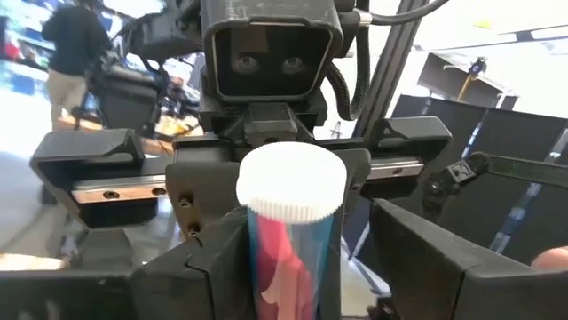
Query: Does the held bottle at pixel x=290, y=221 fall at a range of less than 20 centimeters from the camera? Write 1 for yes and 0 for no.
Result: 1
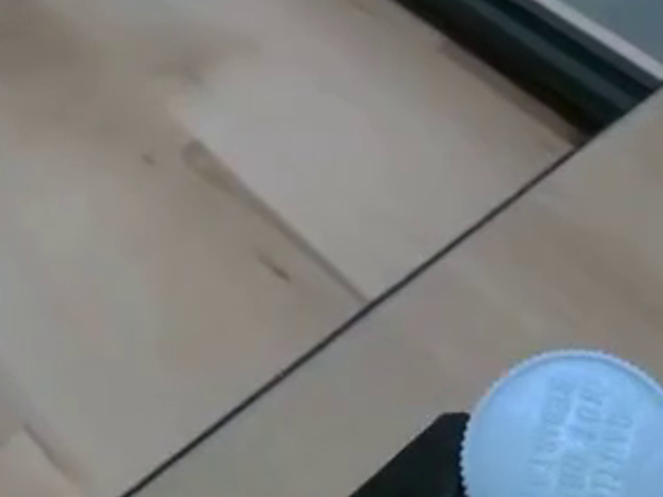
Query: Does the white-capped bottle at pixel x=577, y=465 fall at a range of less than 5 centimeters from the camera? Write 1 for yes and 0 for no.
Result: 0
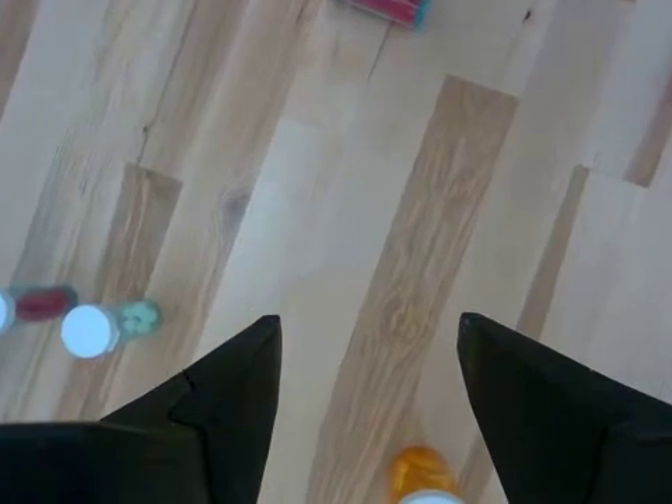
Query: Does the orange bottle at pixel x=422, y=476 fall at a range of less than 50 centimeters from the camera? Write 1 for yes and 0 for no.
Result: 1
